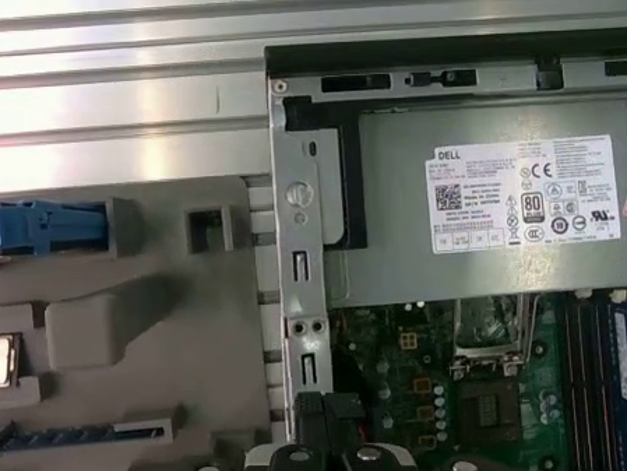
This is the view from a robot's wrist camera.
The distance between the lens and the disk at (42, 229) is 239mm.
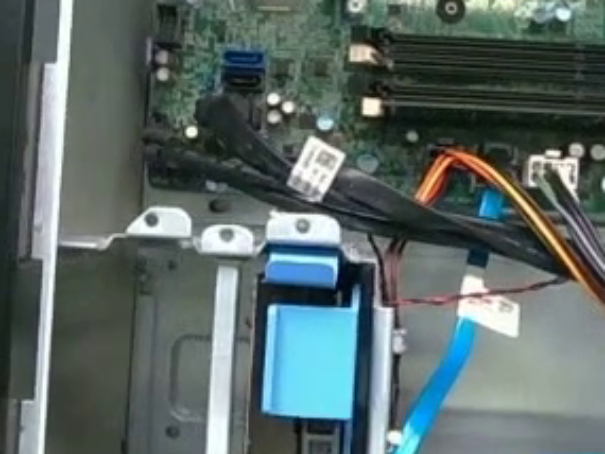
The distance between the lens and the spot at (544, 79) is 325mm.
